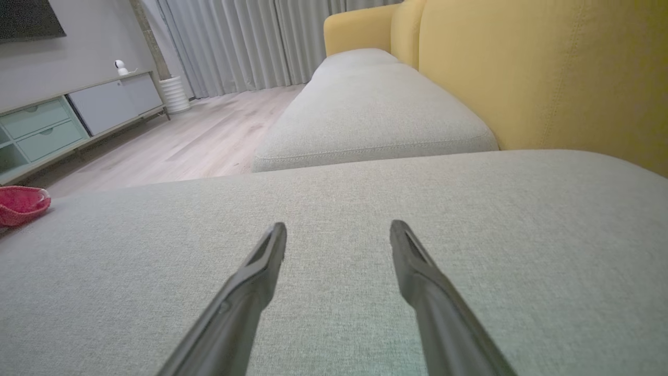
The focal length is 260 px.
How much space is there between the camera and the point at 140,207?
35.6 cm

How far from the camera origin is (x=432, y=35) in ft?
3.465

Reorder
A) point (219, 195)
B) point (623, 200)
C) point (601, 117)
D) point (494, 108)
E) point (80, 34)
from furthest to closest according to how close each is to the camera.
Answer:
point (80, 34) → point (494, 108) → point (601, 117) → point (219, 195) → point (623, 200)

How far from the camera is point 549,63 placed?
1.345 feet

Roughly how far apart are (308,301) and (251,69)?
3.891 m

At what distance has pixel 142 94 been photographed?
93.19 inches

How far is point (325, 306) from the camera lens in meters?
0.185

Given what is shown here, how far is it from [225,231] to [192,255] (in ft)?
0.127

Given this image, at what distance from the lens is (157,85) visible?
2.546m

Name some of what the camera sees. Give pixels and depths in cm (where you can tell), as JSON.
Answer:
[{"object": "garment", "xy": [21, 204]}, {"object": "low cabinet", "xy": [57, 126], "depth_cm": 165.9}]

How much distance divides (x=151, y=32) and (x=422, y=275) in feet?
12.562

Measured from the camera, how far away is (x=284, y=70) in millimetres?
3395

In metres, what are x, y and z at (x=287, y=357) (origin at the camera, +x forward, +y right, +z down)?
(0.161, -0.030, 0.094)

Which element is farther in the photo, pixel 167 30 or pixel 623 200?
pixel 167 30

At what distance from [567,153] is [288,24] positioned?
361.6cm

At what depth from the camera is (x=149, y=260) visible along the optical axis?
24.8cm

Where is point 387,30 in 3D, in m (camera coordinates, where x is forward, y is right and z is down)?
(2.288, 0.478, -1.613)

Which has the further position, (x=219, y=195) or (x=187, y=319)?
(x=219, y=195)
